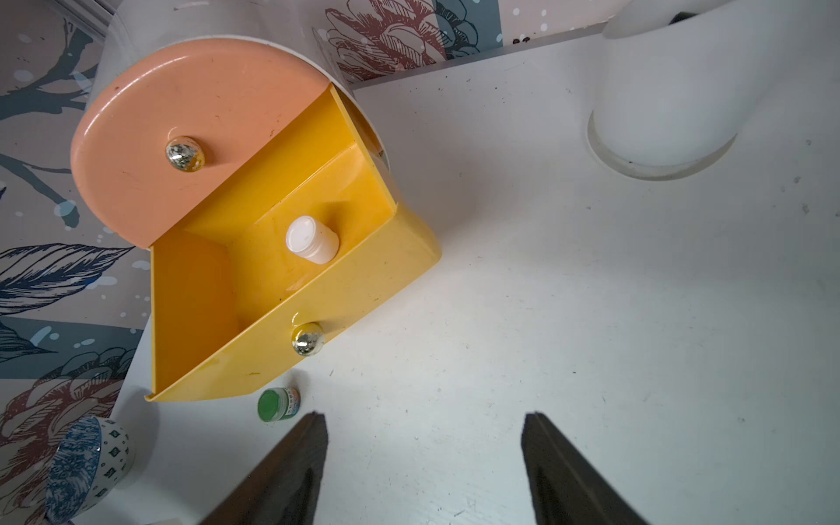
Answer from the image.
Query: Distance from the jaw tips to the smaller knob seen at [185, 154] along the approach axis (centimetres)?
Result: 15.1 cm.
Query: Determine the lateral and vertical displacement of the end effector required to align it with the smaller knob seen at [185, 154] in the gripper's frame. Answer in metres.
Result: Left 0.167 m / up 0.057 m.
